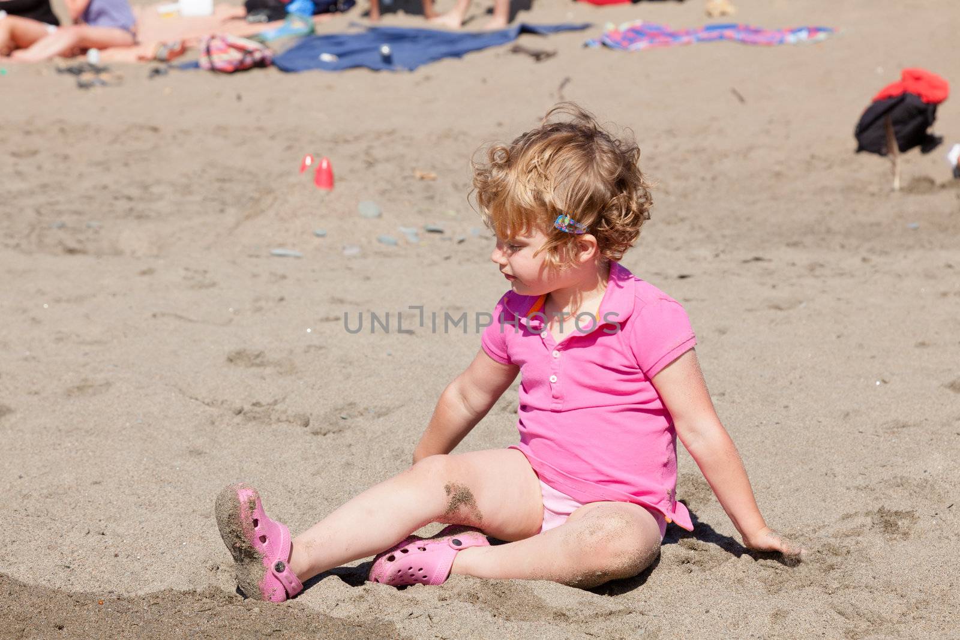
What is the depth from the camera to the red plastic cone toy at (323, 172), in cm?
538.3
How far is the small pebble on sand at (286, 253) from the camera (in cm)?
481.2
